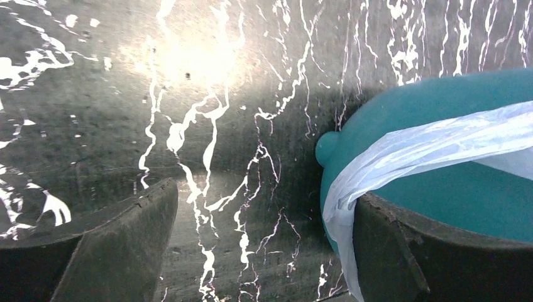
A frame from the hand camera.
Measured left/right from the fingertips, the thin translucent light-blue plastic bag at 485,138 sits 3.7 in right.
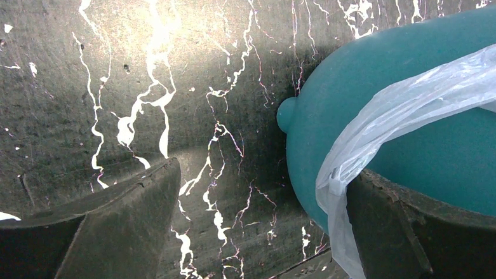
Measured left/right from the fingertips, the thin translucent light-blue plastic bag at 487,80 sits 3.4 in right.
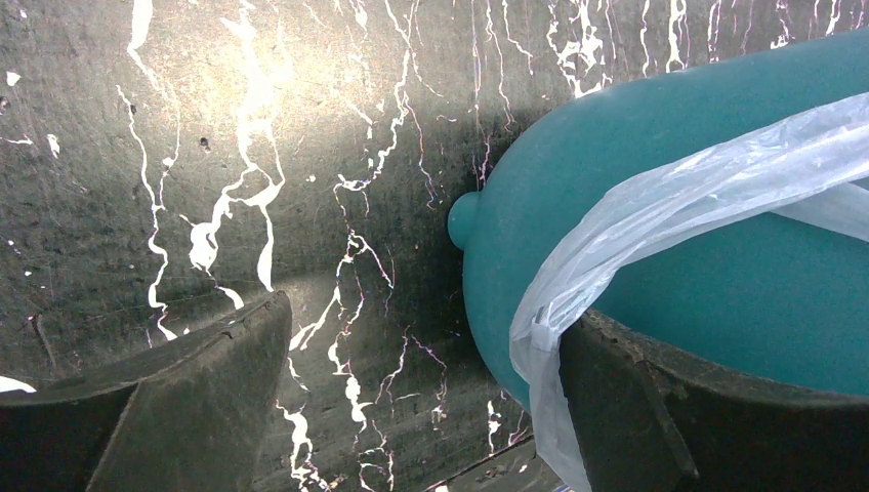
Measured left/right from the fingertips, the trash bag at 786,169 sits 3.5 in right.
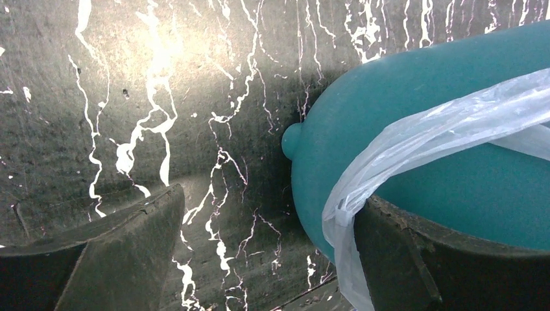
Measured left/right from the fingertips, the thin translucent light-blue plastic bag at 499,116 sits 3.5 in right.
